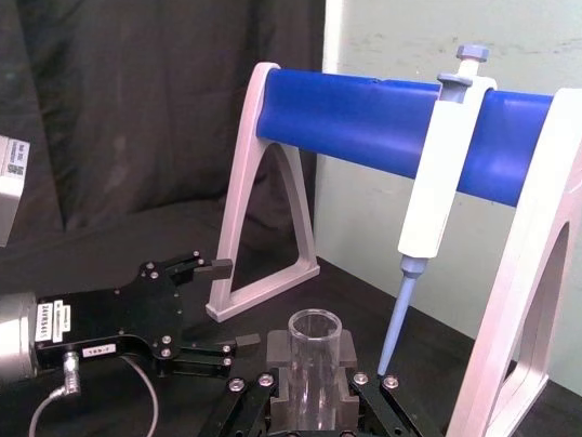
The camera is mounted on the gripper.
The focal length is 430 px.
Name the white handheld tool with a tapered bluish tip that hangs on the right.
It is a pipette.

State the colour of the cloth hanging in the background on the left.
Black.

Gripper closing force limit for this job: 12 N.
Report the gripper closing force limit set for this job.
12 N.

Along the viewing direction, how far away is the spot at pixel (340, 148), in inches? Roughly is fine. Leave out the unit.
15

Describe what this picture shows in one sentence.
A gripper at the bottom of the view holds a clear glass tube in front of a stand with a pipette hanging from its blue bar, while another black robotic gripper reaches in from the left.

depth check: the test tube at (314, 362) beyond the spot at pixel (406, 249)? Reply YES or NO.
NO.

